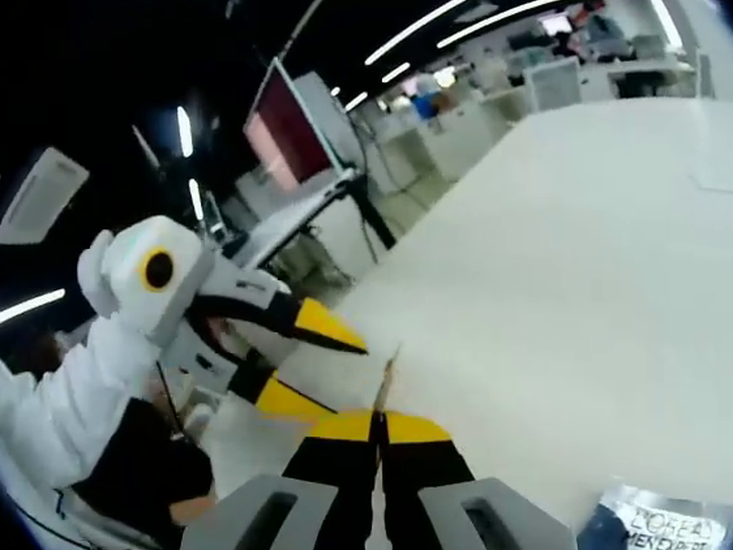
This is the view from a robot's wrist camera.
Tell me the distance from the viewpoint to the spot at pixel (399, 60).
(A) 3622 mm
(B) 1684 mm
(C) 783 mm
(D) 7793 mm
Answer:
(A)
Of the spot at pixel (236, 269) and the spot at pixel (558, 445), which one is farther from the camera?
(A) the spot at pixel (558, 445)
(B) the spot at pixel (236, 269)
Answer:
(B)
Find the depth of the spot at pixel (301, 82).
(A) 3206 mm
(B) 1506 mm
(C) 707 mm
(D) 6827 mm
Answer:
(A)
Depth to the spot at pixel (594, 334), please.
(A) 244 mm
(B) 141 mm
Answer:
(B)
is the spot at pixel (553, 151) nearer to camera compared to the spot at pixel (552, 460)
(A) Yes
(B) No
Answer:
(B)
